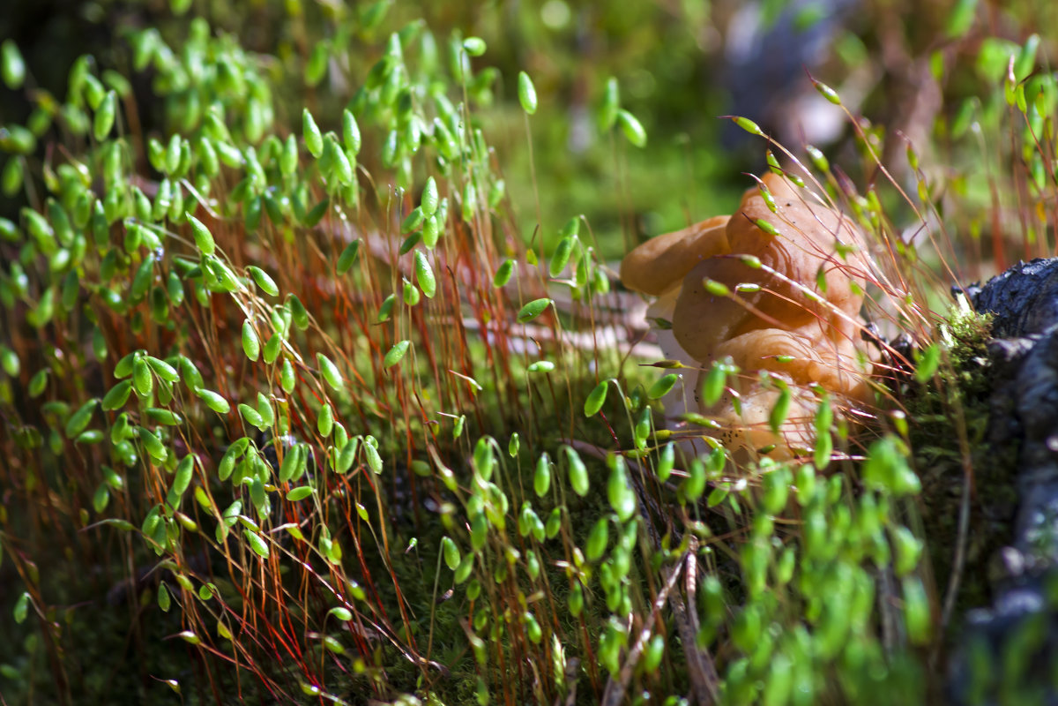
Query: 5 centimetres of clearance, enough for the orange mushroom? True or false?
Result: True.
